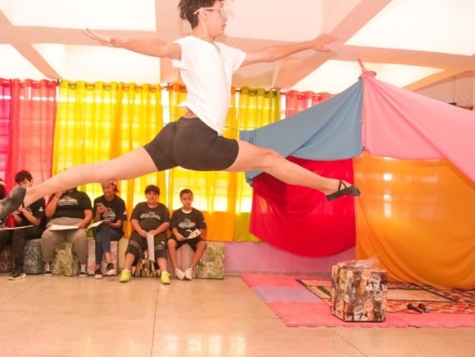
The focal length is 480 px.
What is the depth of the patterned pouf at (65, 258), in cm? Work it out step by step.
Opposite edges: (65, 241), (65, 276)
Real size ≈ 39.7 cm
Size in pixels = 276 - 241 = 35 px
Depth = focal length × real size / size in pixels = 480 × 39.7 / 35 = 544.5 cm
